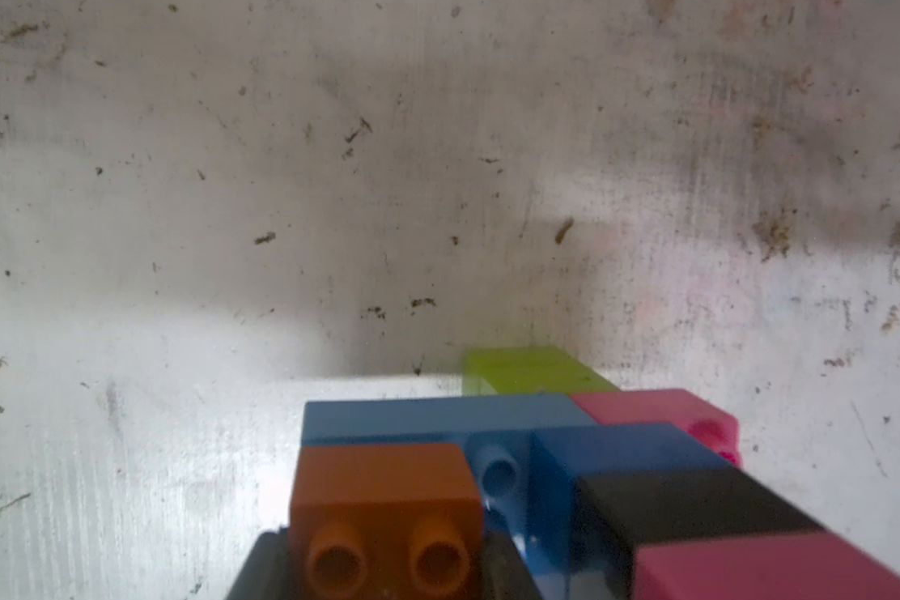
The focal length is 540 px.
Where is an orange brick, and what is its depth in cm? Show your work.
Position in the image: (384, 577)
Endpoints: (297, 571), (475, 569)
Apparent size = sqrt((475 - 297)**2 + (571 - 569)**2) = 178 px
Physical size ~ 2.8 cm
Distance from the camera = focal length * physical size / apparent size = 540 * 2.8 / 178 = 8.5 cm
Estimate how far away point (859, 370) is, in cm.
18.5
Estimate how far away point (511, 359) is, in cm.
16.5
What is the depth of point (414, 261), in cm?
16.5
